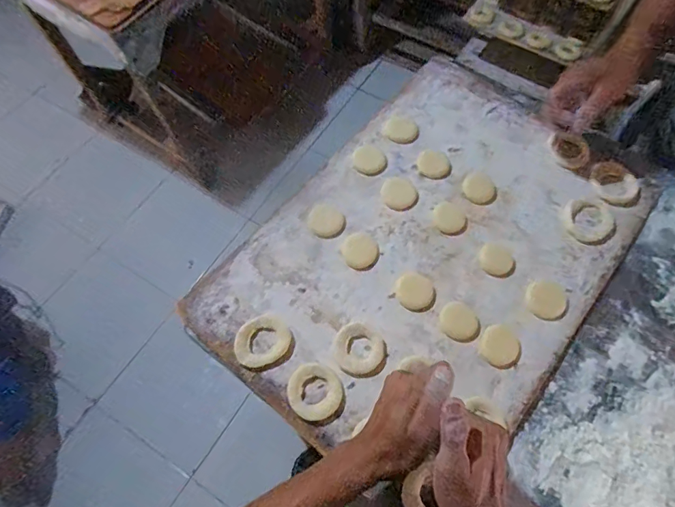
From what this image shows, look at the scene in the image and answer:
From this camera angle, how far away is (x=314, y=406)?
50.1 centimetres

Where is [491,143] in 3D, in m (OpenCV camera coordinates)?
(0.241, -0.171, 0.647)

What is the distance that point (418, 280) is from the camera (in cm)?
56.2

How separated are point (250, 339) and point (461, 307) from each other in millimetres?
271

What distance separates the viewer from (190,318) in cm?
55.7

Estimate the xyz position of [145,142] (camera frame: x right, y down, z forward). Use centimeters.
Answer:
(-23.7, -13.8, 54.2)

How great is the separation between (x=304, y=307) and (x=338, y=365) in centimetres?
8.6

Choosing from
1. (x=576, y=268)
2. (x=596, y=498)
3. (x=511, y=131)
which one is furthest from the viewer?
(x=511, y=131)

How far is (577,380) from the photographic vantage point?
1.668ft

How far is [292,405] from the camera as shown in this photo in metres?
0.502

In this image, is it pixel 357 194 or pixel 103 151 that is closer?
pixel 103 151

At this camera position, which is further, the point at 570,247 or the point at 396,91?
the point at 396,91

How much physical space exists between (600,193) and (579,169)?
4.6 centimetres

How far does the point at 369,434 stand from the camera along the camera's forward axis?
38.6 cm

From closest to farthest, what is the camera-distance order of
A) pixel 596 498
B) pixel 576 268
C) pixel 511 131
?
pixel 596 498 → pixel 576 268 → pixel 511 131

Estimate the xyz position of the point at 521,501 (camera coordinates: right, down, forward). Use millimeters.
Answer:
(203, 273, 454)

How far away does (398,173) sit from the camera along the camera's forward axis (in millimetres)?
629

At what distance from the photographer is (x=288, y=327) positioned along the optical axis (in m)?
0.543

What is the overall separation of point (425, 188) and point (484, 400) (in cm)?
30.1

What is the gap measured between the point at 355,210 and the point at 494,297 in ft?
0.736

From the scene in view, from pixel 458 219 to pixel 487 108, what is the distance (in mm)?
216

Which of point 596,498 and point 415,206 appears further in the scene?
point 415,206

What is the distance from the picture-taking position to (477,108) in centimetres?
67.7
